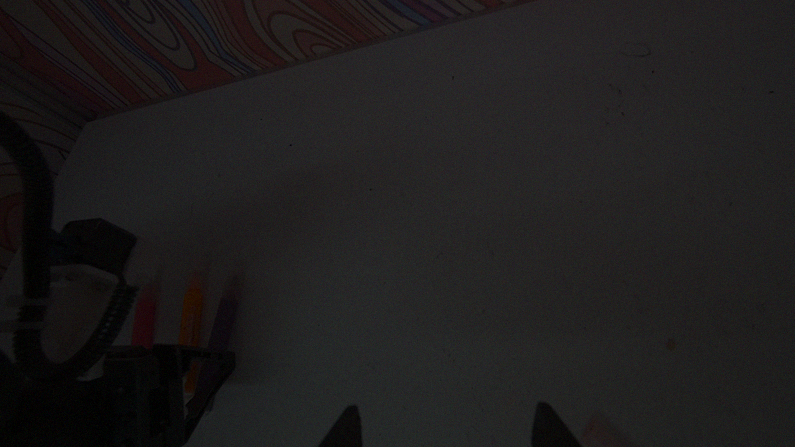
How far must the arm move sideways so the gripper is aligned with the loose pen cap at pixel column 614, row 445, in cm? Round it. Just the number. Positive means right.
12
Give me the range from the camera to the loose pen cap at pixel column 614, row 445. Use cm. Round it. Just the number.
22
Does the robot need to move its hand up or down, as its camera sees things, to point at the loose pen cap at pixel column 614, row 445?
down
